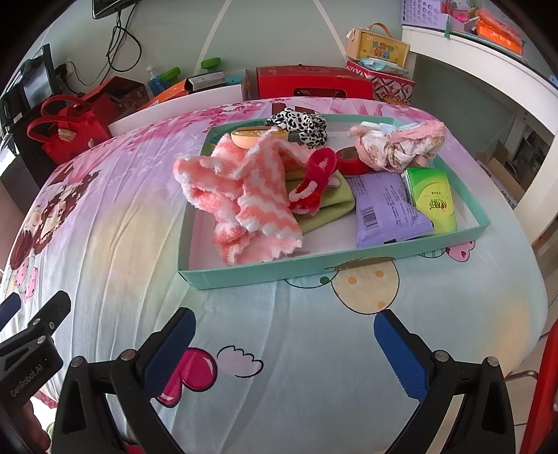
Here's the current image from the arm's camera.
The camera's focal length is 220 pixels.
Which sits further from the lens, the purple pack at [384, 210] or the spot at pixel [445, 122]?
the spot at pixel [445, 122]

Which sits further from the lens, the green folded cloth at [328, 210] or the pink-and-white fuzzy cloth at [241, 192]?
the green folded cloth

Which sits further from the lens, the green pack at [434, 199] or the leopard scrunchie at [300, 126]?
the leopard scrunchie

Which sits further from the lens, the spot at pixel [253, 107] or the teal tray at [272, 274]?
the spot at pixel [253, 107]

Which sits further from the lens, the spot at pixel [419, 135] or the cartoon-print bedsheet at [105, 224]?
the cartoon-print bedsheet at [105, 224]

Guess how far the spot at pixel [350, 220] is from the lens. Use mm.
184 millimeters

